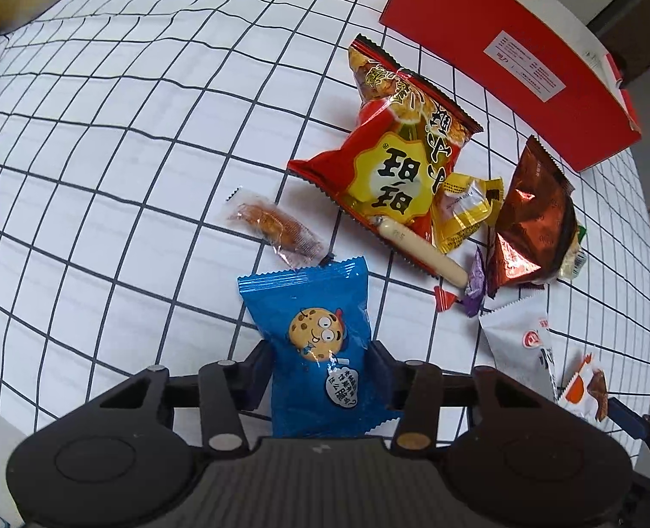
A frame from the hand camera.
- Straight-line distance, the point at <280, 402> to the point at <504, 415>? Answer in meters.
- about 0.106 meters
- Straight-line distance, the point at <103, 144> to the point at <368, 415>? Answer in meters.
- about 0.228 meters
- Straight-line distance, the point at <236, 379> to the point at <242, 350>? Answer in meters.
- about 0.070 meters
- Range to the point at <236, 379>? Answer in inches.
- about 3.8 inches
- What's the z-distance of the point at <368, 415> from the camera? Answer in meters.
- about 0.134 meters
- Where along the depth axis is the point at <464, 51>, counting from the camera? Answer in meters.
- about 0.236 meters
